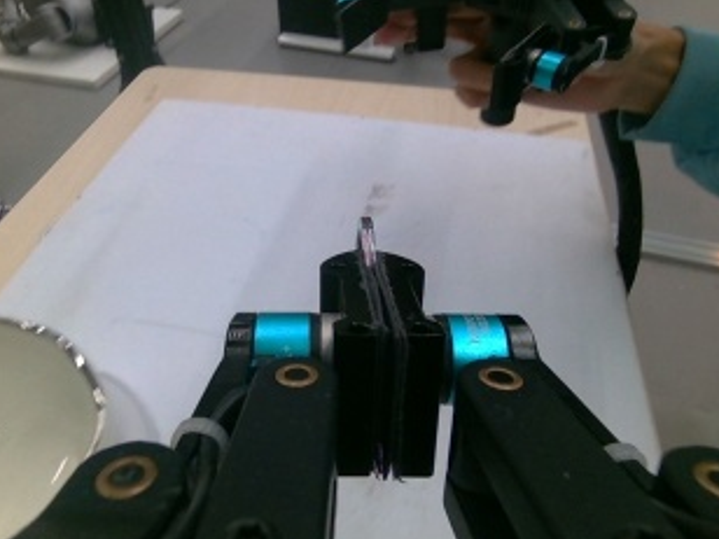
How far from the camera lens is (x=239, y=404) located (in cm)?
7.4

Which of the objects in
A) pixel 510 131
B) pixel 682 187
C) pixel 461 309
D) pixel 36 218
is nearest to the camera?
pixel 461 309

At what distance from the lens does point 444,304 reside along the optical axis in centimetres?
41.1

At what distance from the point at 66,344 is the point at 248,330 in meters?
0.231

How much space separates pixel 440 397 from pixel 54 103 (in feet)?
6.909

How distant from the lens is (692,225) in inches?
60.00

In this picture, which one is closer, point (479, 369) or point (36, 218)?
point (479, 369)

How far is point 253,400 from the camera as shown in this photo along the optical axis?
0.220 feet

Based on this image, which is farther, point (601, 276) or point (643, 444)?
point (601, 276)

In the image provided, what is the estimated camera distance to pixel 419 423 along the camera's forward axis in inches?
3.32

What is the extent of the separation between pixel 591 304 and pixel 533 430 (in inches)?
15.36

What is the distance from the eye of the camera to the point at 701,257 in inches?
56.71

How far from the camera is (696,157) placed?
363 mm

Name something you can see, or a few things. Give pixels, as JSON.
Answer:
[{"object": "clip", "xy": [365, 239]}]

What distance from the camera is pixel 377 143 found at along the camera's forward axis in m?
0.557

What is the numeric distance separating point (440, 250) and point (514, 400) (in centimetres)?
38.7

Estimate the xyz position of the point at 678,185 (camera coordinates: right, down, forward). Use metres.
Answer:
(0.980, -0.261, 1.645)

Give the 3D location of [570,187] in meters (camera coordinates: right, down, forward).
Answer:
(0.208, -0.081, 0.519)
